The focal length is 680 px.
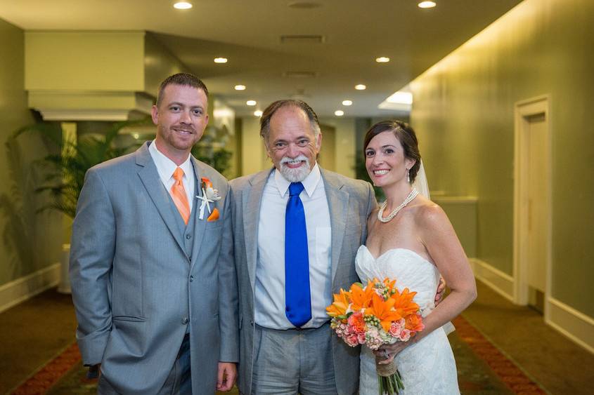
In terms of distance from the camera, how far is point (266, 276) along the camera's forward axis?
2.76 m

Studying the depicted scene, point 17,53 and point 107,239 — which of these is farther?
point 17,53

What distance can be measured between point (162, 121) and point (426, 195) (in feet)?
3.91

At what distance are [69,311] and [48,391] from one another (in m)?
2.96

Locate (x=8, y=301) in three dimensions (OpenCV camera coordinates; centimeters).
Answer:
(-340, 123, 798)

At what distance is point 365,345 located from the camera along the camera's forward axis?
274cm

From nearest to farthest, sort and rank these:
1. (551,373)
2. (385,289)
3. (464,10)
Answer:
(385,289) < (551,373) < (464,10)

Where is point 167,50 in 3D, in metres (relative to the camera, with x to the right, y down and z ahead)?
(-1.89, -2.14, 9.86)

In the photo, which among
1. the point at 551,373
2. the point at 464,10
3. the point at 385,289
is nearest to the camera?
the point at 385,289

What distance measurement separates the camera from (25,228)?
8.50m

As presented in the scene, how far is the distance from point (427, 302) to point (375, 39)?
6.97 metres

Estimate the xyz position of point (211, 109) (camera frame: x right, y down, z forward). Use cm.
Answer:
(-196, -204, 1555)

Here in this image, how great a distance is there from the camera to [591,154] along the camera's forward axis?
6188mm

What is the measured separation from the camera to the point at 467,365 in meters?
5.72

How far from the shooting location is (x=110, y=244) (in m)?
2.56

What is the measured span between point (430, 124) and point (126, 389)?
12673mm

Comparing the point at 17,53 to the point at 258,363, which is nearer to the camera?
the point at 258,363

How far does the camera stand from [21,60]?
27.6 ft

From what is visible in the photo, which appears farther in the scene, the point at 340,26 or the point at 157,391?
the point at 340,26

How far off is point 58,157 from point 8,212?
95 cm

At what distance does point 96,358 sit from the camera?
2523 millimetres

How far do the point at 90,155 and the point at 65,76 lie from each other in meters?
1.08

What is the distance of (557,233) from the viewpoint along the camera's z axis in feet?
23.1
